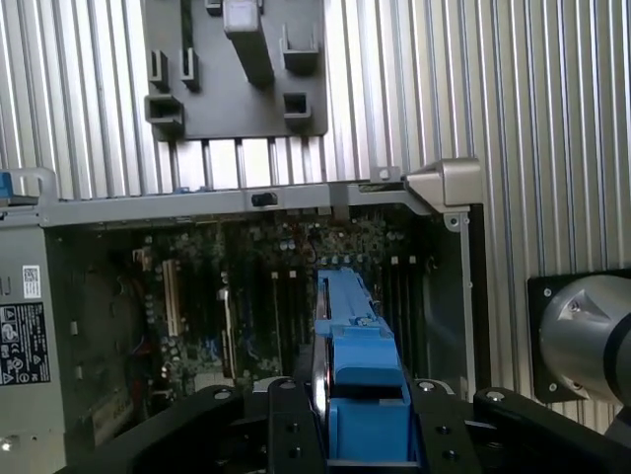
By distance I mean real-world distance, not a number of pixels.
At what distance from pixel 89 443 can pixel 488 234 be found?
0.473 metres

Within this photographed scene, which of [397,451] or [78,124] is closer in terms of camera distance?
[397,451]

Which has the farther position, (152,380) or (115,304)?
(152,380)

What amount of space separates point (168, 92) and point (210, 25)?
0.300 ft

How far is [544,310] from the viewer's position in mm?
478

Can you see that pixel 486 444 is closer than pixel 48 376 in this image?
Yes

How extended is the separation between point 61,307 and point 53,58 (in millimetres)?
317

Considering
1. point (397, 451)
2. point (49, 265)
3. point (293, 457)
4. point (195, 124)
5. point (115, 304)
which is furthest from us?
point (195, 124)

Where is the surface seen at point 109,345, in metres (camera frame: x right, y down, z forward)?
(-0.202, 0.101, 0.382)

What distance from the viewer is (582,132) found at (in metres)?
0.470

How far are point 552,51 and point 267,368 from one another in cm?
50.8

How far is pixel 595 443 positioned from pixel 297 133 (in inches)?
16.35

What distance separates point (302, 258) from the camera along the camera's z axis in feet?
1.476

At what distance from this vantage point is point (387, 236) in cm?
45.1

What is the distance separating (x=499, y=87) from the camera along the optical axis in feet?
1.520

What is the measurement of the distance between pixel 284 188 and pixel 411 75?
26.5 cm

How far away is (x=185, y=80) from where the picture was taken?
43.1 cm

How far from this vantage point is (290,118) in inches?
16.60

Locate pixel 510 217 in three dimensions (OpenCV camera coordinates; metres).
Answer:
(0.239, -0.030, 0.475)

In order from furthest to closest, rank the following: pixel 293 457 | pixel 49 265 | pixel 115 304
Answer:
pixel 115 304 > pixel 49 265 > pixel 293 457

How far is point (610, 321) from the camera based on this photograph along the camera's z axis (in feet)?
1.319

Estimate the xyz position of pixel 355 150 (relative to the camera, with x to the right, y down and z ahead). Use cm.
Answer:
(4.8, -10.8, 46.1)

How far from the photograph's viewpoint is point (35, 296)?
30.2 centimetres
